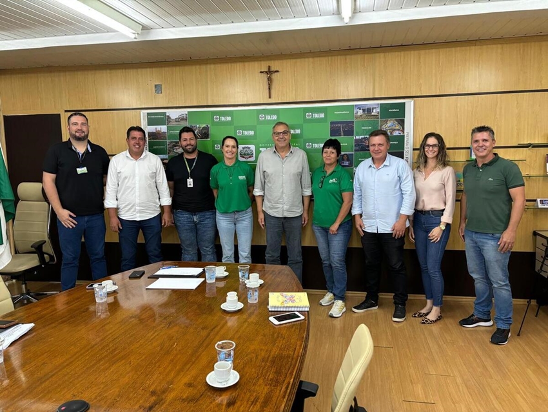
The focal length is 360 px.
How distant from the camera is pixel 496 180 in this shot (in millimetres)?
2801

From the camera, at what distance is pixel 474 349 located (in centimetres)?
281

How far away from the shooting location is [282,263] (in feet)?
13.5

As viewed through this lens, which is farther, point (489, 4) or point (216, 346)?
point (489, 4)

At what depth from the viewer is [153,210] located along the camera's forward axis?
12.0 feet

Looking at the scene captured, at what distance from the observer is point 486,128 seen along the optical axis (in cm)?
280

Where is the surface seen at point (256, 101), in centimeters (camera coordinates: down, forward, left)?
(-116, 403, 19)

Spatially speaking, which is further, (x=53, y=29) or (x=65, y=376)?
(x=53, y=29)

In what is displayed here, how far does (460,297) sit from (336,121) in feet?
7.38

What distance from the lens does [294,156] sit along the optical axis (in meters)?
3.63

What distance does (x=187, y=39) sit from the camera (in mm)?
3412

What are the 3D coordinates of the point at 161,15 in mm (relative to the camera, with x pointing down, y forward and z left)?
(-1603, 3070, 950)

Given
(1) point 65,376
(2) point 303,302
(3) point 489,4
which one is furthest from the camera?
(3) point 489,4

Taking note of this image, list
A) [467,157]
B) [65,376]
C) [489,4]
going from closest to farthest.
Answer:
[65,376] → [489,4] → [467,157]

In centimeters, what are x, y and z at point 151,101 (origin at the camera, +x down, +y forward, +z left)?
(-121, 422, 143)

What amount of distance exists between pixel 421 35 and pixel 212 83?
2.19m

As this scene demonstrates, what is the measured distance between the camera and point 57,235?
4.54 m

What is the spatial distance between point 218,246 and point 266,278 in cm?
207

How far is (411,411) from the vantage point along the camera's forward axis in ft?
6.98

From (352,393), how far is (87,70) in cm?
456

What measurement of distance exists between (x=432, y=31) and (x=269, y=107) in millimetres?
1720

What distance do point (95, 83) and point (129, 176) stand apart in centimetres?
151

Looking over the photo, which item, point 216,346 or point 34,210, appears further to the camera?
point 34,210
